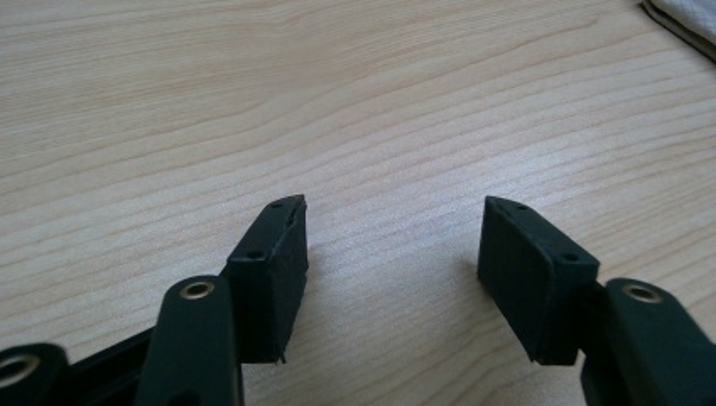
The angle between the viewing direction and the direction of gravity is 31°.
